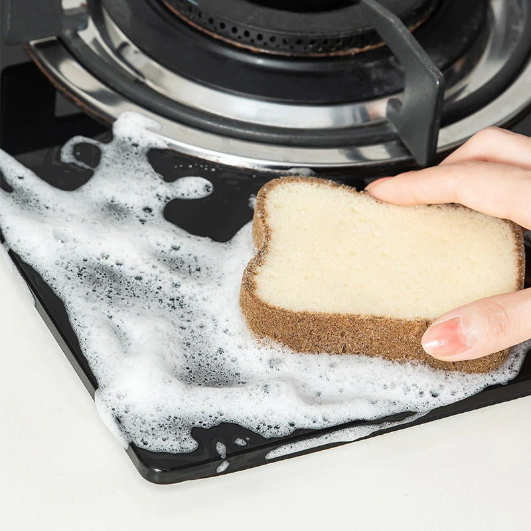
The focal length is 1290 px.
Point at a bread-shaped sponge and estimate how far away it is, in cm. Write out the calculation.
Position in the image: (369, 270)
Opposite edges: (247, 266), (522, 276)
Apparent size = sqrt((522 - 247)^2 + (276 - 266)^2) = 275 px
Physical size ≈ 10.3 cm
Depth = focal length * physical size / apparent size = 1290 * 10.3 / 275 = 48.3 cm
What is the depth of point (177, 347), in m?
0.466
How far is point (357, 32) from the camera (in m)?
0.570
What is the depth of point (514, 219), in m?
0.494
